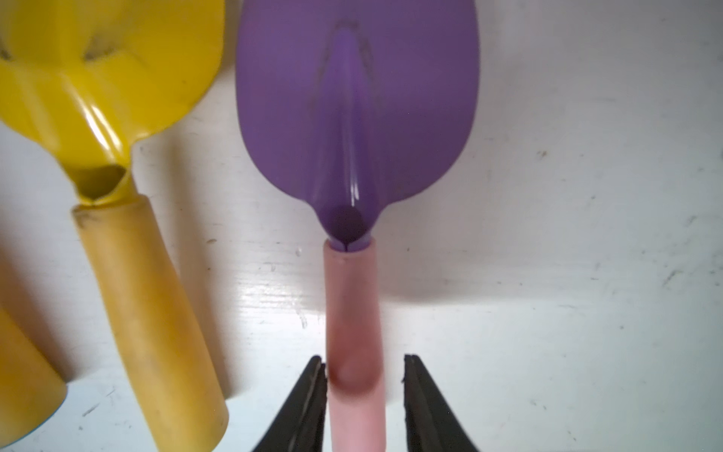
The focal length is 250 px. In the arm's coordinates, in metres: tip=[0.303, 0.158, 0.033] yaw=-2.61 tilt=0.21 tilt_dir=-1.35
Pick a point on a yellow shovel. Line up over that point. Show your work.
Yellow shovel: at (109, 68)
Where the gripper would land: (363, 368)
Error right in the picture ≈ -0.064 m
Error up in the picture ≈ 0.091 m
Picture right, in the arm's axes = (cos(yaw), sin(yaw)) = (cos(-2.61), sin(-2.61)) = (-0.862, -0.507)
Picture up, in the arm's axes = (-sin(yaw), cos(yaw)) = (0.507, -0.862)
Move = error right × picture right + error up × picture up = -0.064 × (-0.862, -0.507) + 0.091 × (0.507, -0.862) = (0.101, -0.046) m
Goal = tip + move = (0.303, 0.158) + (0.101, -0.046) = (0.404, 0.112) m
Distance to move = √(0.101² + (-0.046)²) = 0.111 m
Lined up already (within 0.02 m)? 0.111 ≥ 0.02, so no
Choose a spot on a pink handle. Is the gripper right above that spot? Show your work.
Pink handle: at (355, 361)
Where the gripper would land: (363, 368)
Error right in the picture ≈ -0.003 m
Error up in the picture ≈ 0.010 m
Picture right, in the arm's axes = (cos(yaw), sin(yaw)) = (cos(-2.61), sin(-2.61)) = (-0.862, -0.507)
Picture up, in the arm's axes = (-sin(yaw), cos(yaw)) = (0.507, -0.862)
Move = error right × picture right + error up × picture up = -0.003 × (-0.862, -0.507) + 0.010 × (0.507, -0.862) = (0.008, -0.007) m
Goal = tip + move = (0.303, 0.158) + (0.008, -0.007) = (0.311, 0.151) m
Distance to move = √(0.008² + (-0.007)²) = 0.011 m
Lined up (within 0.02 m)? 0.011 < 0.02, so yes
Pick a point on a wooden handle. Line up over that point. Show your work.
Wooden handle: at (154, 325)
Where the gripper would land: (363, 368)
Error right in the picture ≈ -0.068 m
Error up in the picture ≈ 0.022 m
Picture right, in the arm's axes = (cos(yaw), sin(yaw)) = (cos(-2.61), sin(-2.61)) = (-0.862, -0.507)
Picture up, in the arm's axes = (-sin(yaw), cos(yaw)) = (0.507, -0.862)
Move = error right × picture right + error up × picture up = -0.068 × (-0.862, -0.507) + 0.022 × (0.507, -0.862) = (0.070, 0.016) m
Goal = tip + move = (0.303, 0.158) + (0.070, 0.016) = (0.373, 0.174) m
Distance to move = √(0.070² + 0.016²) = 0.072 m
Lined up already (within 0.02 m)? 0.072 ≥ 0.02, so no
